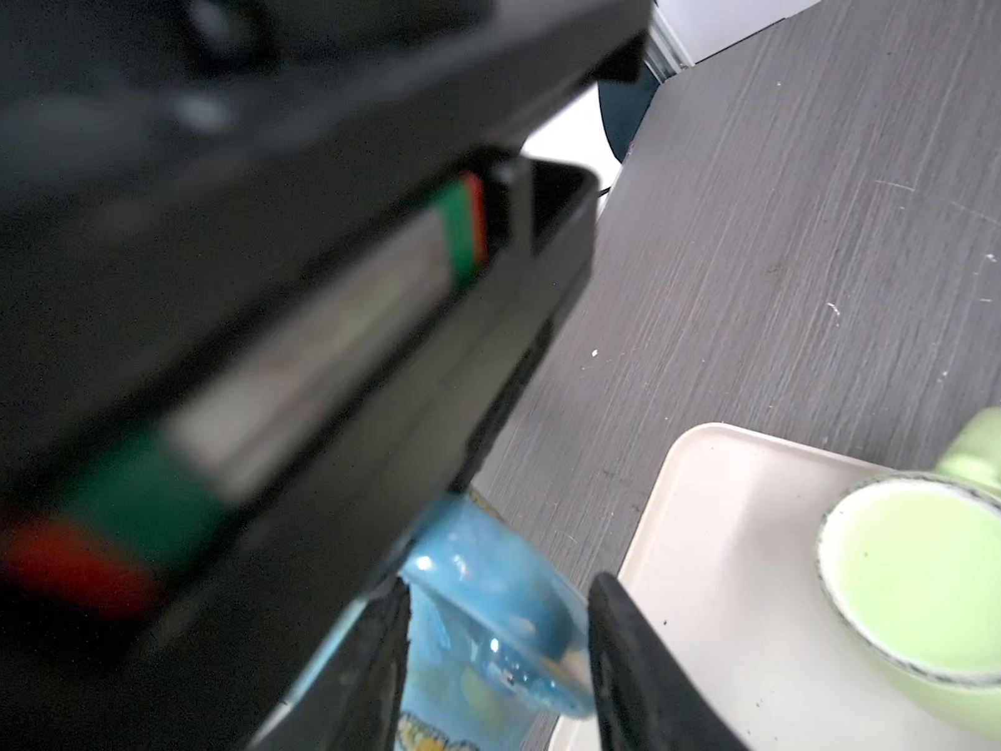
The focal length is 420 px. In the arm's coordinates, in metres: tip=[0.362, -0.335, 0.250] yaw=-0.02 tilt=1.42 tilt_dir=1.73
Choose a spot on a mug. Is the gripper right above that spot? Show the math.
Mug: pixel (948, 567)
Where the gripper would land: (866, 742)
Offset right in the picture ~ 0.071 m
Offset up in the picture ~ 0.019 m
Picture right, in the arm's axes = (cos(yaw), sin(yaw)) = (cos(-0.02), sin(-0.02)) = (1.000, -0.020)
Picture up, in the arm's axes = (-sin(yaw), cos(yaw)) = (0.020, 1.000)
Move = offset right * picture right + offset up * picture up = 0.071 * (1.000, -0.020) + 0.019 * (0.020, 1.000) = (0.071, 0.018) m
Target = tip + move = (0.362, -0.335) + (0.071, 0.018) = (0.433, -0.317) m
Length of the move = sqrt(0.071**2 + 0.018**2) = 0.073 m
Lined up (within 0.02 m)? 0.073 >= 0.02, so no
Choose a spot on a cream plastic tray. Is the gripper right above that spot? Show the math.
Cream plastic tray: pixel (719, 577)
Where the gripper would land: (866, 742)
Offset right in the picture ~ -0.034 m
Offset up in the picture ~ 0.080 m
Picture right, in the arm's axes = (cos(yaw), sin(yaw)) = (cos(-0.02), sin(-0.02)) = (1.000, -0.020)
Picture up, in the arm's axes = (-sin(yaw), cos(yaw)) = (0.020, 1.000)
Move = offset right * picture right + offset up * picture up = -0.034 * (1.000, -0.020) + 0.080 * (0.020, 1.000) = (-0.032, 0.081) m
Target = tip + move = (0.362, -0.335) + (-0.032, 0.081) = (0.330, -0.254) m
Length of the move = sqrt((-0.032)**2 + 0.081**2) = 0.087 m
Lined up (within 0.02 m)? 0.087 >= 0.02, so no
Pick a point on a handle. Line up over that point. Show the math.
Handle: pixel (990, 455)
Where the gripper would land: (866, 742)
Offset right in the picture ~ 0.100 m
Offset up in the picture ~ 0.049 m
Picture right, in the arm's axes = (cos(yaw), sin(yaw)) = (cos(-0.02), sin(-0.02)) = (1.000, -0.020)
Picture up, in the arm's axes = (-sin(yaw), cos(yaw)) = (0.020, 1.000)
Move = offset right * picture right + offset up * picture up = 0.100 * (1.000, -0.020) + 0.049 * (0.020, 1.000) = (0.101, 0.047) m
Target = tip + move = (0.362, -0.335) + (0.101, 0.047) = (0.463, -0.288) m
Length of the move = sqrt(0.101**2 + 0.047**2) = 0.111 m
Lined up to begin with (within 0.02 m)? 0.111 >= 0.02, so no
